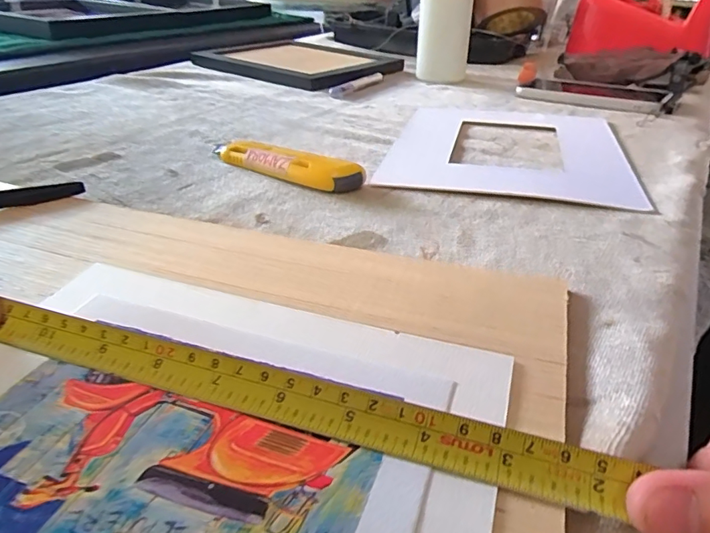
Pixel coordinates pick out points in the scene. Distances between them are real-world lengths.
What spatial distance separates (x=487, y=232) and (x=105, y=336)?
0.211m

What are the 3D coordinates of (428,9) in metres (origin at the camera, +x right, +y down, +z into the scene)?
(0.097, -0.342, 0.657)

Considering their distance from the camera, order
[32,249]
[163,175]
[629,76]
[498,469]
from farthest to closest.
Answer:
[629,76], [163,175], [32,249], [498,469]

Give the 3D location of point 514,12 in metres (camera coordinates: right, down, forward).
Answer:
(0.279, -0.444, 0.864)

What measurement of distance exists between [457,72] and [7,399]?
0.665m

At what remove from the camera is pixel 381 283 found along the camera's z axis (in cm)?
24.3

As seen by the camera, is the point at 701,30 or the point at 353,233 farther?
the point at 701,30

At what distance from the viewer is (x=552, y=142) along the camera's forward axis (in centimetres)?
44.3

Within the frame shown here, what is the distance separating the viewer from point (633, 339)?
8.07 inches

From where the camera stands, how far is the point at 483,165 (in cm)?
39.8

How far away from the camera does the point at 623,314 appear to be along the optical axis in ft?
0.729

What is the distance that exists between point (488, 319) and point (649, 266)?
0.107 metres

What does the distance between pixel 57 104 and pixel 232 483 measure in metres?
0.556

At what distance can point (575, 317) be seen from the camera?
8.66 inches

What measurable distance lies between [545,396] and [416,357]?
1.88 inches

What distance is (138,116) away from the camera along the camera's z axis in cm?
51.5

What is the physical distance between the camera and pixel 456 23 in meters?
0.657

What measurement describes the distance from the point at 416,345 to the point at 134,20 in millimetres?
1080

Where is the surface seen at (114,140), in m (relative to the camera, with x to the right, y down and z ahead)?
(-0.219, -0.115, 0.451)

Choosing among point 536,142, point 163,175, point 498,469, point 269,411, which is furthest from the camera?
point 536,142

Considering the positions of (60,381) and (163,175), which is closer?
(60,381)

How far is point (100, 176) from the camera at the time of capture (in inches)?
14.89

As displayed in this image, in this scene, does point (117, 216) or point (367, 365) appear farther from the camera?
point (117, 216)
